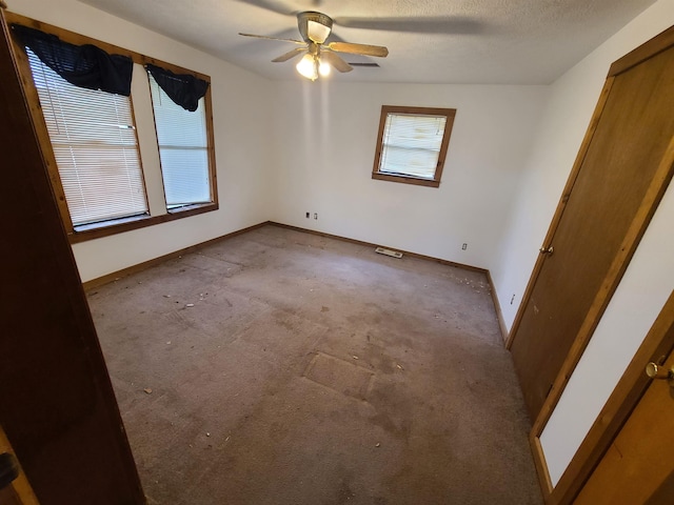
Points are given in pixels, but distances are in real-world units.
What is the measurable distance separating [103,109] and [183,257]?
68.6 inches

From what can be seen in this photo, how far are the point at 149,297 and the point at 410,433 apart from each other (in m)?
2.59

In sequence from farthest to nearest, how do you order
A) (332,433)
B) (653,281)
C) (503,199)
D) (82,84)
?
(503,199), (82,84), (332,433), (653,281)

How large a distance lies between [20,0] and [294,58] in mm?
2140

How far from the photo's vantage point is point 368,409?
178cm

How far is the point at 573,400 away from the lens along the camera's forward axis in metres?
1.34

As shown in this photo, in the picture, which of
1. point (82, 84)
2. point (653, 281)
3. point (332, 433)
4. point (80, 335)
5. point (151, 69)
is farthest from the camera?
point (151, 69)

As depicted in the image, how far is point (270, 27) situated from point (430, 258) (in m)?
3.41

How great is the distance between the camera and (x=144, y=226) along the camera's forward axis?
10.3ft

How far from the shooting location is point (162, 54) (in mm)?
2885

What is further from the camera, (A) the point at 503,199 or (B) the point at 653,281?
(A) the point at 503,199

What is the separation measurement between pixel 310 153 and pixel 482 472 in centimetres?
435

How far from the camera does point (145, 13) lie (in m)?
2.32

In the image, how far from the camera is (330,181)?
181 inches

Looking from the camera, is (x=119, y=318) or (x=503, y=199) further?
(x=503, y=199)

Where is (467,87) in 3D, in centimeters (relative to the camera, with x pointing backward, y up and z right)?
(-343, 204, 161)

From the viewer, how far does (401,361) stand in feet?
7.28

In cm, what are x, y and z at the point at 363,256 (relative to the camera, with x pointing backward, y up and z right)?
(-423, -6, 41)

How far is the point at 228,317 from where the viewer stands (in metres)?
2.53

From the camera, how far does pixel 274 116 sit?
15.1 ft

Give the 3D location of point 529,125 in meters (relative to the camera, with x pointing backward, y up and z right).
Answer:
(-3.29, 1.51, 2.28)

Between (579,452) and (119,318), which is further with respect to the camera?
(119,318)

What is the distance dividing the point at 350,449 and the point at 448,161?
139 inches
